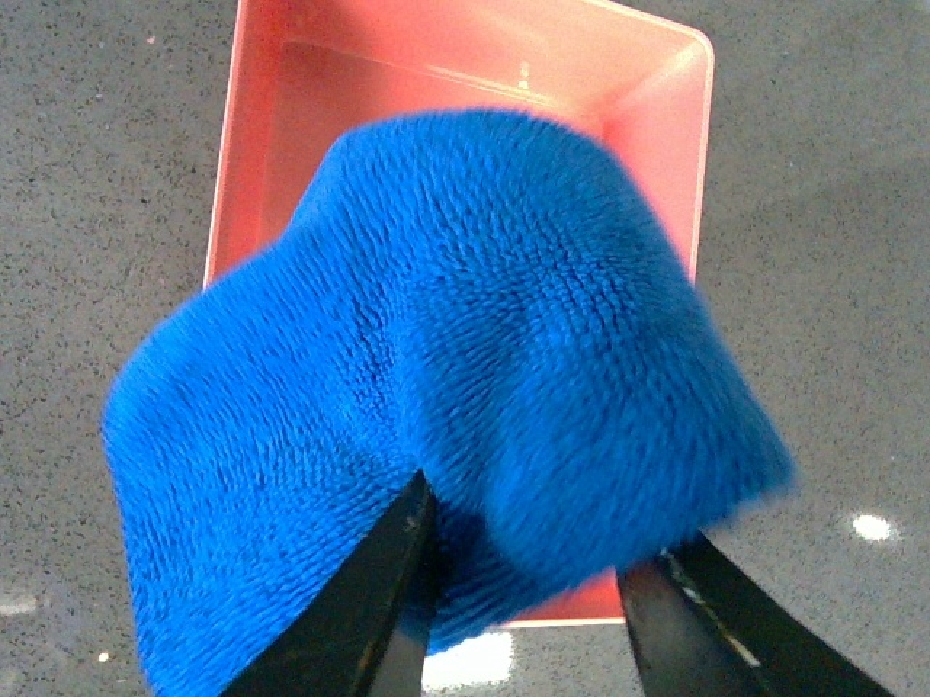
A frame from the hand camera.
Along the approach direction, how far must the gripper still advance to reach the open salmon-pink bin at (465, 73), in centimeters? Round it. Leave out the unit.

32

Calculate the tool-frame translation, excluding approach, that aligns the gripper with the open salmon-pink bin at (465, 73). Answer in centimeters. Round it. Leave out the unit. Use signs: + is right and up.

(-1, 4)

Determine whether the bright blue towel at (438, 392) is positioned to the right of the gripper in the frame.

no

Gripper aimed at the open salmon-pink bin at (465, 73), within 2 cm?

no

